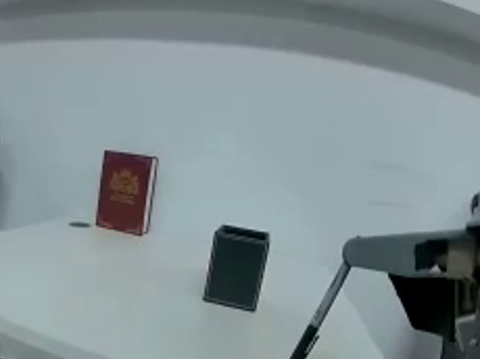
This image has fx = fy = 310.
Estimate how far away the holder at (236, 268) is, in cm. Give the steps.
Physical span ≈ 8.5 cm
Edges: (210, 263), (264, 273)
Span in pixels = √((264 - 210)² + (273 - 263)²) = 55 px
Depth = focal length · physical span / span in pixels = 310 · 8.5 / 55 = 47.9 cm
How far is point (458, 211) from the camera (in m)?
0.762
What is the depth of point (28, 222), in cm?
102.6
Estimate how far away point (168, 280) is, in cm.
57.5
